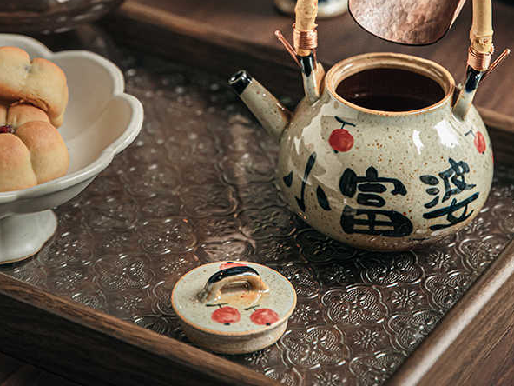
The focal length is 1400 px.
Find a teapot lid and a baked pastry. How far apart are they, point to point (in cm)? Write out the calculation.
Teapot lid: pixel (233, 305), depth ≈ 64.3 cm
Baked pastry: pixel (8, 149), depth ≈ 66.7 cm
Offset across the image ≈ 12.9 cm
Depth offset = 66.7 - 64.3 = 2.4 cm
Straight-line distance = √(offset across the image² + depth offset²) = √(12.9² + 2.4²) = 13.1 cm
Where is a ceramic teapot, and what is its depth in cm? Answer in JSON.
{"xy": [383, 116], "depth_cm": 66.8}
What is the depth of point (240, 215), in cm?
73.7
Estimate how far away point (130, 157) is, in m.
0.784
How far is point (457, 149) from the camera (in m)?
0.675
